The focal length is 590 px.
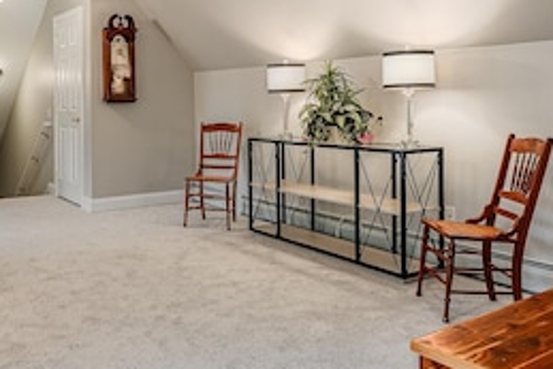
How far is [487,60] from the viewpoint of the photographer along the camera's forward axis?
384cm

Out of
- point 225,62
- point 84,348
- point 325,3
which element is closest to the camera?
point 84,348

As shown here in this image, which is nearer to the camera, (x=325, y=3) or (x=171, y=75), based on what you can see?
(x=325, y=3)

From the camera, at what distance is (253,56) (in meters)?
5.42

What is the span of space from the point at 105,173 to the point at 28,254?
67.9 inches

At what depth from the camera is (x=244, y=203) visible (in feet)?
19.3

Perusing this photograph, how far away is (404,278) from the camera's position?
12.6 feet

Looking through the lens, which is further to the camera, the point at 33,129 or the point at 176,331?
the point at 33,129

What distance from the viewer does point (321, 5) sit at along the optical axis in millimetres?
4307

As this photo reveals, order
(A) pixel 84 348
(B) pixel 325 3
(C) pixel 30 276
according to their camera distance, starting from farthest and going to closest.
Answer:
(B) pixel 325 3
(C) pixel 30 276
(A) pixel 84 348

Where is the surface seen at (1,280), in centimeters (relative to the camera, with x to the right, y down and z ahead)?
(-170, 59, 351)

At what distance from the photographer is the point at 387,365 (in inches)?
104

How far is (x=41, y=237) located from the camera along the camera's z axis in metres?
4.57

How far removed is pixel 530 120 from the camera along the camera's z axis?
12.1 ft

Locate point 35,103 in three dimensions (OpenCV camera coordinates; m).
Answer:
(-3.12, -1.03, 7.15)

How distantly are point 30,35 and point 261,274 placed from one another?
190 inches

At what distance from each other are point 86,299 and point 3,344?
0.65 m

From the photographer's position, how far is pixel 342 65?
476cm

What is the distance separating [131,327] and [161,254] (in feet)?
4.38

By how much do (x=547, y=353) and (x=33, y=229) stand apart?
13.6 feet

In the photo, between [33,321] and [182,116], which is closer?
[33,321]

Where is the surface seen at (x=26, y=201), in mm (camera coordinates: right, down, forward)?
(-2699, 184, 6076)

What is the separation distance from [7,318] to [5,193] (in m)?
5.93
